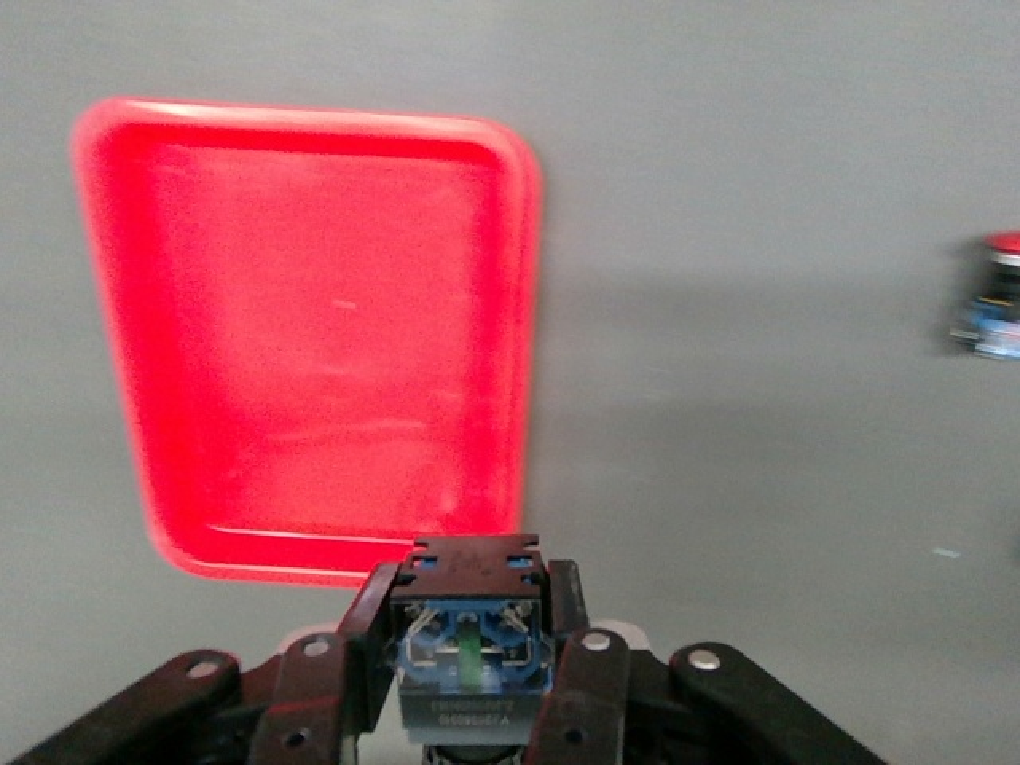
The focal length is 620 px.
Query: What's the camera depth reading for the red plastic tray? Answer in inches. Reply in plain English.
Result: The image puts the red plastic tray at a depth of 16.4 in.
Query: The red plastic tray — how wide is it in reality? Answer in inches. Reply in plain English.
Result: The true width of the red plastic tray is 10.7 in.
